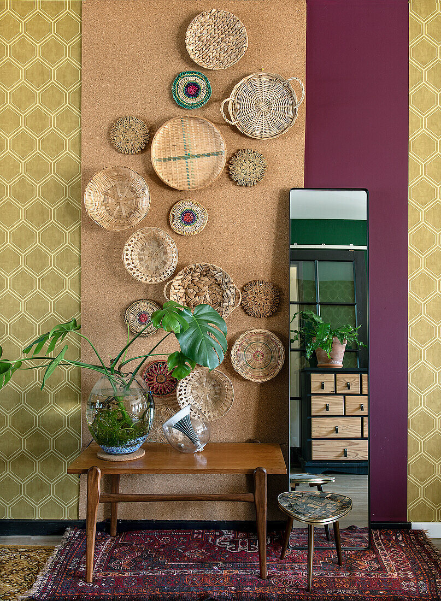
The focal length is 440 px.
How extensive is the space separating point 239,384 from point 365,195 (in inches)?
50.7

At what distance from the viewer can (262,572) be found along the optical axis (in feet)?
6.78

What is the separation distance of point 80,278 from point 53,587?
153 cm

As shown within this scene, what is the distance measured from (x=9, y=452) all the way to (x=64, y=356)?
0.64 meters

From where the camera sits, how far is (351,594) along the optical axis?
1.98 metres

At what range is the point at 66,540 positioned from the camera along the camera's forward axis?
2.39 m

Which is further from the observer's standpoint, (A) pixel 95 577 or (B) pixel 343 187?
(B) pixel 343 187

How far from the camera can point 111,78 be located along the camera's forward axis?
8.30 feet

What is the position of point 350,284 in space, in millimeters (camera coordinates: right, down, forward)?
(723, -87, 2467)

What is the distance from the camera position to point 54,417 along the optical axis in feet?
8.40

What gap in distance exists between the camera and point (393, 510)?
99.8 inches

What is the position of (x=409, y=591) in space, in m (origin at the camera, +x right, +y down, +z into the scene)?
(0.85, 1.32, 2.01)

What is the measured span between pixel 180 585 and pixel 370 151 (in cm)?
248

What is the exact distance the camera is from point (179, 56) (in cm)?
252

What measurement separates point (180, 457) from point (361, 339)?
45.7 inches

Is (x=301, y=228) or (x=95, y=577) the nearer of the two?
(x=95, y=577)

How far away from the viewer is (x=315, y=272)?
247 centimetres

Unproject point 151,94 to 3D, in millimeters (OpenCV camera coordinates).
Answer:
(-392, -1176, 2529)

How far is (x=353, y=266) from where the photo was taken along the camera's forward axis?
2484 millimetres

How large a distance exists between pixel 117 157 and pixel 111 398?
4.43 feet

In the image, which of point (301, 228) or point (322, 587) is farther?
point (301, 228)
